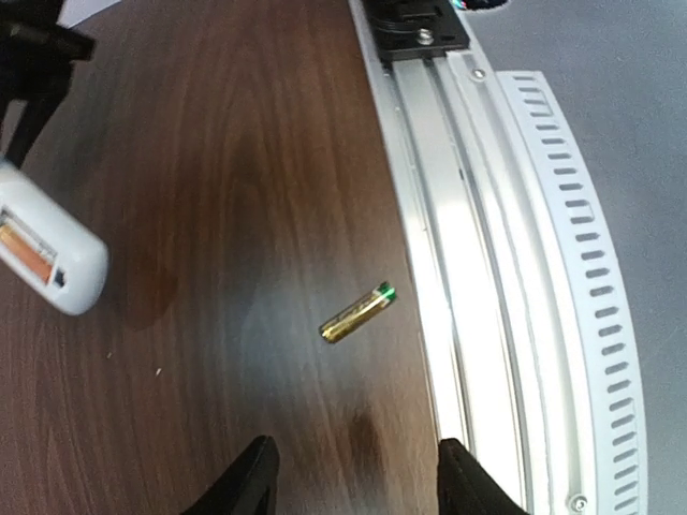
Question: Pulling the remote control toward the side edge of the photo it's closest to: right or left?
Answer: left

Question: Going to the remote control and then back again, does the gripper move leftward first, in the camera's view?
Answer: yes

